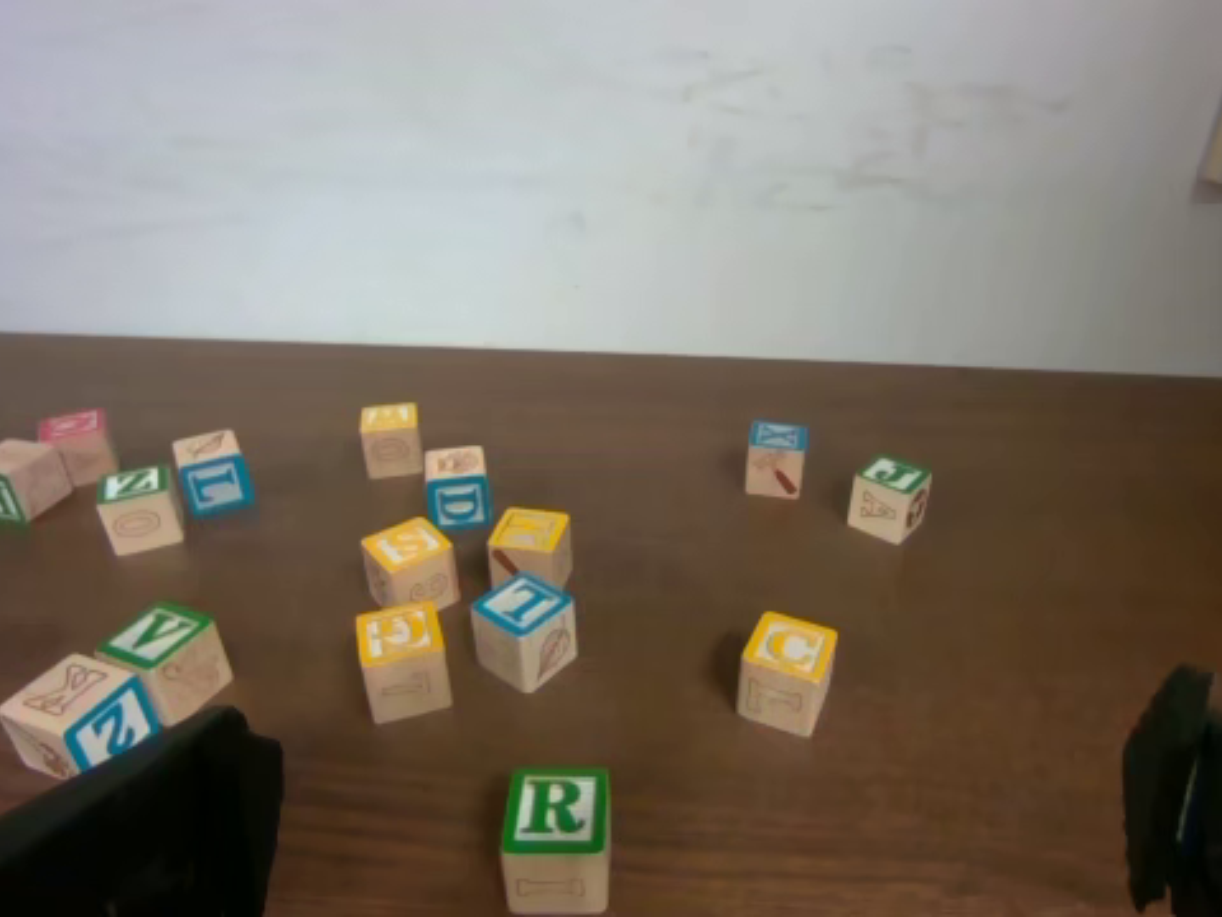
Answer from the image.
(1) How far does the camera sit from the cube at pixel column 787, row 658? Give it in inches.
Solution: Approximately 12.0 in.
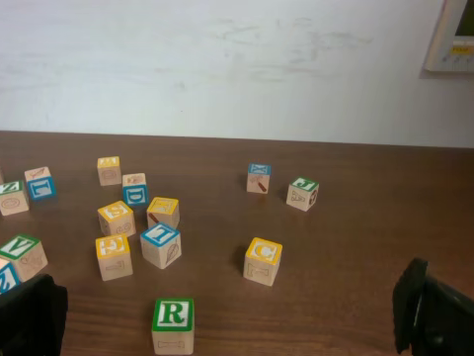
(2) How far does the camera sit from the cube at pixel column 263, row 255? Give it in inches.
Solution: Approximately 12.0 in.
